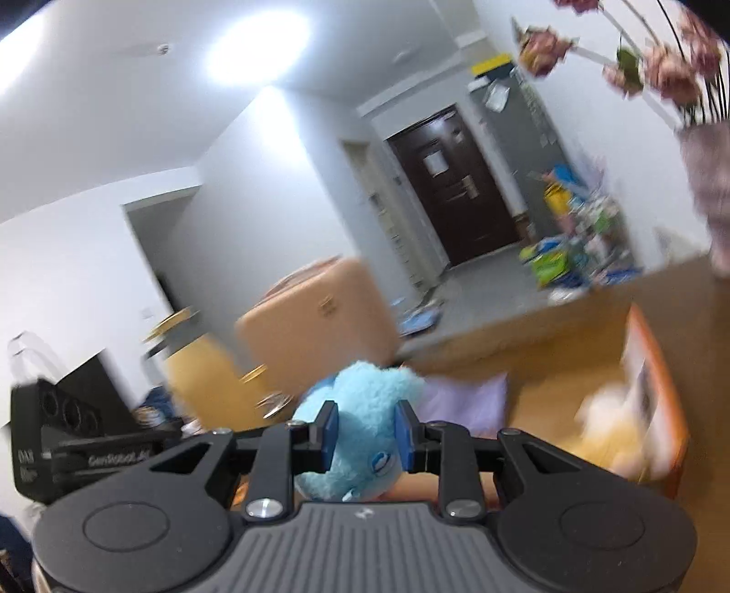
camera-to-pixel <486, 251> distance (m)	4.53
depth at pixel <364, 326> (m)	0.62
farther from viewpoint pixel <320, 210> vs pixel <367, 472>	pixel <320, 210>
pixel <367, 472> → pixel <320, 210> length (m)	2.93
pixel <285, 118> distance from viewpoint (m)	2.55
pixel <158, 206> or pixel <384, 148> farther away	pixel <384, 148>
